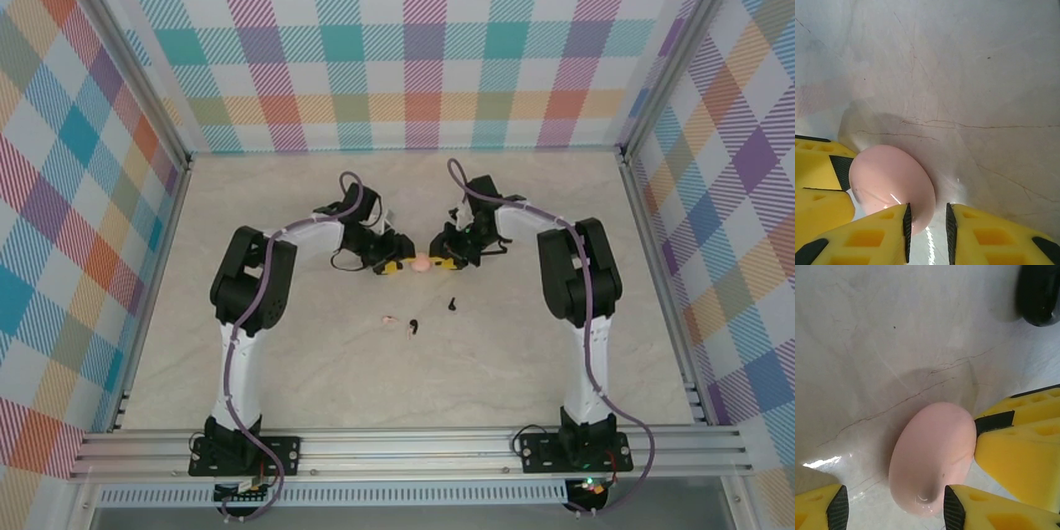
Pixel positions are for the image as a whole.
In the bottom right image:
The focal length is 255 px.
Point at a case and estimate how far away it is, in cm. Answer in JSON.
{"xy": [933, 452], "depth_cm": 9.4}
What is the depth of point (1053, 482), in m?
0.09
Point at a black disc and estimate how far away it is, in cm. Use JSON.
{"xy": [1049, 281], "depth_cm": 12.6}
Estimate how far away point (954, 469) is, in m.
0.10
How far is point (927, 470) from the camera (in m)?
0.09
